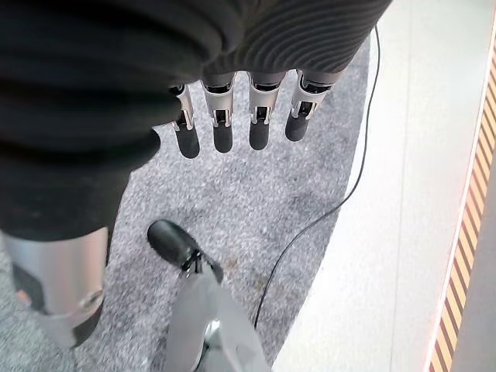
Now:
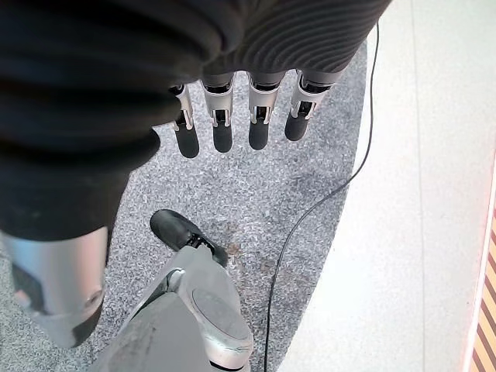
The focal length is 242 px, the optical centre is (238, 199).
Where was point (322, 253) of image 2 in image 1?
[311, 271]
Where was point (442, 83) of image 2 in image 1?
[428, 118]
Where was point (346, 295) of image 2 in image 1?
[330, 312]
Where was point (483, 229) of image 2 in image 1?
[448, 256]
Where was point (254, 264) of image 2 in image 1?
[248, 280]
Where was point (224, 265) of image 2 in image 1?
[219, 280]
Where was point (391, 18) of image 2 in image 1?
[391, 49]
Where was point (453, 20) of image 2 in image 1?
[444, 58]
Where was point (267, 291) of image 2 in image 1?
[259, 307]
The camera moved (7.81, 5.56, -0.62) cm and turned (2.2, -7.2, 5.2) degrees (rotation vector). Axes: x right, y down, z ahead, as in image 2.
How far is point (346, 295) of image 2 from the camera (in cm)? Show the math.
Same point in image 1: (330, 312)
Lens distortion: small
Without the rotation = (330, 312) rotated by (-2.2, 7.2, -5.2) degrees = (380, 320)
Shift in x = 380 - 346 = 34 px
Pixels from centre = 380 - 238 = 142 px
Depth = (focal length * move right - pixels from centre * move ahead) / shift = (242 * 7.81 - 142 * (-0.62)) / 34 = (1890.02 - (-88.04)) / 34 = 1978.06 / 34 = 58.2 cm
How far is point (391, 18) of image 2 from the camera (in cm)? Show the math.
Same point in image 1: (391, 49)
Lens distortion: small
Without the rotation = (391, 49) rotated by (-2.2, 7.2, -5.2) degrees = (417, 34)
Shift in x = 417 - 391 = 26 px
Pixels from centre = 417 - 238 = 179 px
Depth = (focal length * move right - pixels from centre * move ahead) / shift = (242 * 7.81 - 179 * (-0.62)) / 26 = (1890.02 - (-110.98)) / 26 = 2001 / 26 = 77.0 cm
